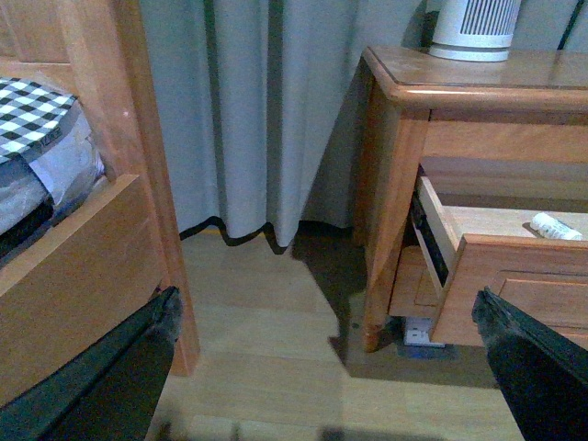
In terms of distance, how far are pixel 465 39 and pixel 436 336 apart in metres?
0.487

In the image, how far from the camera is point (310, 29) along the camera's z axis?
2.378 feet

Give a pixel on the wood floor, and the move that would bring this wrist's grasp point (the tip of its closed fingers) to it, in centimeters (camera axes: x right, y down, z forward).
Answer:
(276, 322), offset (-4.6, 18.1, 66.8)

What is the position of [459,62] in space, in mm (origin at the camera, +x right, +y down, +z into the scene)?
(272, -268, 595)

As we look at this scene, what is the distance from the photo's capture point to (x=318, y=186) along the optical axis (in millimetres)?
947

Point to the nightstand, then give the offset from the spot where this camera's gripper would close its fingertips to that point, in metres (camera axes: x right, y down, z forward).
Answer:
(405, 185), offset (0.149, -0.078, 0.414)

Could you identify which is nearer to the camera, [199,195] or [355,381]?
[355,381]

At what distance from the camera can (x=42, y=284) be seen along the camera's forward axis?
0.297 m

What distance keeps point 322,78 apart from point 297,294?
1.574 ft

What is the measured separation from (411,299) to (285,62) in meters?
0.515

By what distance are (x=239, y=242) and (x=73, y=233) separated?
681 millimetres

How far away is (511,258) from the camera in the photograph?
0.350 meters

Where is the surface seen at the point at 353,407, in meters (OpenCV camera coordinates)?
(0.100, 0.305, 0.613)

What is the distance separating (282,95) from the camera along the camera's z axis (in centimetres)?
77.2

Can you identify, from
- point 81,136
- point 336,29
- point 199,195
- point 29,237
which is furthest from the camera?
point 199,195

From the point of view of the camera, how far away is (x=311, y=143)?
0.880m

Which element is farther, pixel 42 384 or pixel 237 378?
pixel 237 378

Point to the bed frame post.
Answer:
[138, 138]

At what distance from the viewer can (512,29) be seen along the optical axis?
23.35 inches

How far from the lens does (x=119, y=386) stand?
0.239 feet
